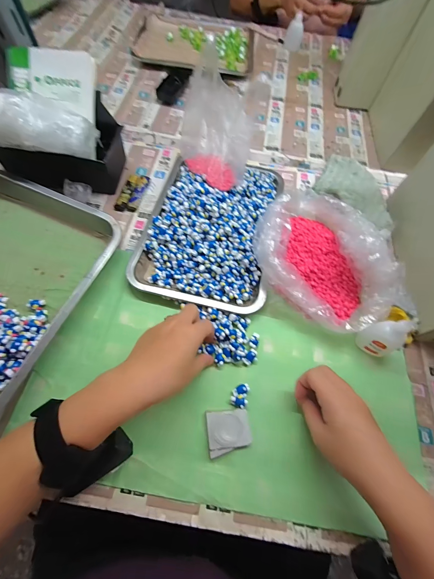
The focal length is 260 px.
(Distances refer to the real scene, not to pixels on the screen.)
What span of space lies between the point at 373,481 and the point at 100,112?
62.6 centimetres

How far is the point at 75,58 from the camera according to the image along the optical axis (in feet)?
1.381

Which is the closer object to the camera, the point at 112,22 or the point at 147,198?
the point at 147,198

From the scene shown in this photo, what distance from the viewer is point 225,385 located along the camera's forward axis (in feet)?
1.138

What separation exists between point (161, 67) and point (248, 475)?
87.0 centimetres

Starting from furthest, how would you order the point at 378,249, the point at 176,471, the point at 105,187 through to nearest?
the point at 105,187
the point at 378,249
the point at 176,471

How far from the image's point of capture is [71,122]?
396 millimetres

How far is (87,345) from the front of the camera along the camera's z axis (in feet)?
1.172

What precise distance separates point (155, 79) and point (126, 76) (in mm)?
74

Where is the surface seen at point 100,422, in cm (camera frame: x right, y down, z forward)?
(-10.2, 11.6, 23.0)

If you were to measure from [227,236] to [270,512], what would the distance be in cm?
35.2

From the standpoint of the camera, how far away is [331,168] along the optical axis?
54.2 centimetres

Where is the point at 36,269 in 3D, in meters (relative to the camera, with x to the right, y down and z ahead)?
(-0.275, -0.031, 0.400)

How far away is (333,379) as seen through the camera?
0.297 m

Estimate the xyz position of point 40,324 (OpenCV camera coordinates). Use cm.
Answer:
(-23.6, 4.6, 35.1)

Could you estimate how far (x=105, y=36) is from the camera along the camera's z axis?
0.714 metres

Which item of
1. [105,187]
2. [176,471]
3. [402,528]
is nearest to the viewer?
[402,528]

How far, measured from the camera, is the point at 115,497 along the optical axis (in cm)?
28.7

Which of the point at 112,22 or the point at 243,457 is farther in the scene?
the point at 112,22

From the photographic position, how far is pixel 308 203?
1.519ft

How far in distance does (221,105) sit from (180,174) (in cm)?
13.2

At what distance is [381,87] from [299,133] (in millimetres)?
215

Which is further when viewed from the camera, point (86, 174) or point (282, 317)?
point (86, 174)
